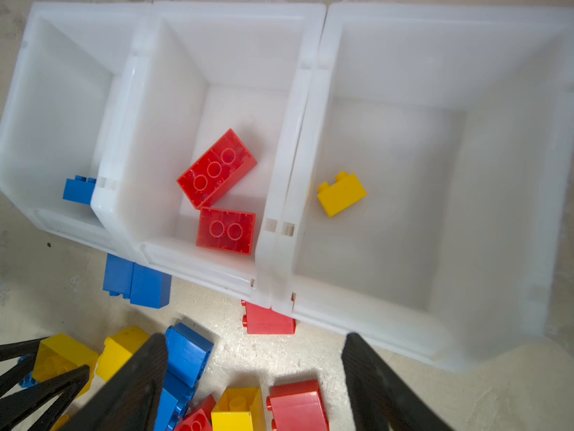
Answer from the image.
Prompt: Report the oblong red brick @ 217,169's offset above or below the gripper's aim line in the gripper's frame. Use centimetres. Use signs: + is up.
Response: 2.4

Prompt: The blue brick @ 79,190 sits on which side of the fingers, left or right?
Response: left

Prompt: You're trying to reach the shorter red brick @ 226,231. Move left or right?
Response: left

